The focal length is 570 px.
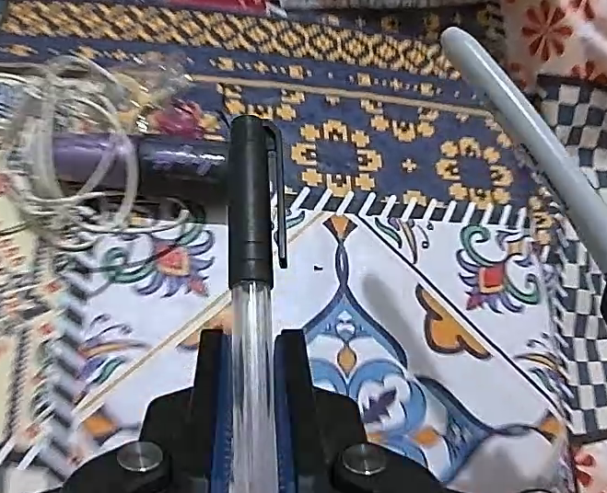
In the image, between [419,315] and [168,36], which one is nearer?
[419,315]

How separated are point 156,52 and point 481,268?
0.622ft

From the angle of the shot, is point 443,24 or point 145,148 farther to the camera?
point 443,24

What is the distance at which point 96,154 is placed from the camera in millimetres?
216

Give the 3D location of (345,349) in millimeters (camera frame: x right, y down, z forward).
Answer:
(17, 40, 219)

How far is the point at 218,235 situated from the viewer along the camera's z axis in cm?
23.0

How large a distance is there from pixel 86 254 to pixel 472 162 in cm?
18.9

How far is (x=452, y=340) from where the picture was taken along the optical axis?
0.754 feet

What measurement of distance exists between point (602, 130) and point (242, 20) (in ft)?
0.83

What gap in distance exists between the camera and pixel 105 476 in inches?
2.94

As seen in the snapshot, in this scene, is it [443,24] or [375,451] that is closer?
[375,451]

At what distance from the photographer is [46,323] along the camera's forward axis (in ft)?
0.65

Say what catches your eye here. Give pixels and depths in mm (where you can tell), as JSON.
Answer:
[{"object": "purple wrapper", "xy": [108, 156], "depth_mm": 214}, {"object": "crumpled clear plastic film", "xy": [62, 138]}, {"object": "ballpoint pen", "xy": [252, 276], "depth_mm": 129}]

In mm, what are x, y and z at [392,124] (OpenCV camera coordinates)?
(45, -60, 276)

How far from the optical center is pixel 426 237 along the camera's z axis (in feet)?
0.82

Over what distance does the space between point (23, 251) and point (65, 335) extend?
4.1 cm

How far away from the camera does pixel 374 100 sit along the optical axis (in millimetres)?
282

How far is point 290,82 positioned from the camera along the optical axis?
0.28 metres
